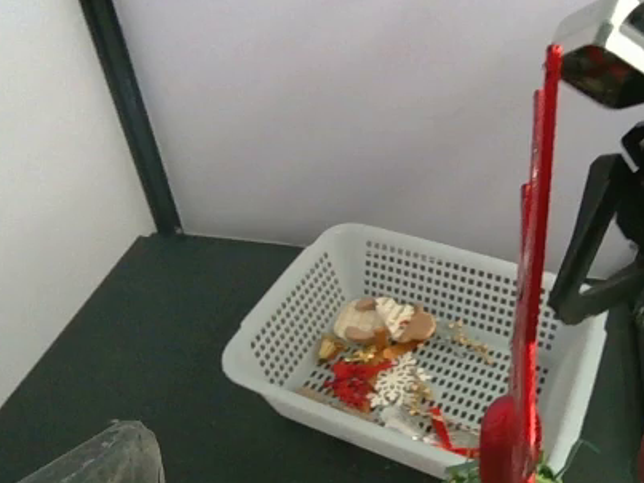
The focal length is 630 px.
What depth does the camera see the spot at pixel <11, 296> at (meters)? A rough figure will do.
0.77 m.
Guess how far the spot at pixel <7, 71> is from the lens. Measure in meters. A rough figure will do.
0.73 m.
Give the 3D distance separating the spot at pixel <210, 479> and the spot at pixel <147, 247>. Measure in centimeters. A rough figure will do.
42 cm.
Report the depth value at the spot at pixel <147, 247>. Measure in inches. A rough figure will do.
38 in.
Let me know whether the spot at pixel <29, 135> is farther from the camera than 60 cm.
Yes.
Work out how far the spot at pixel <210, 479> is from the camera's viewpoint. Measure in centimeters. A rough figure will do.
66 cm.
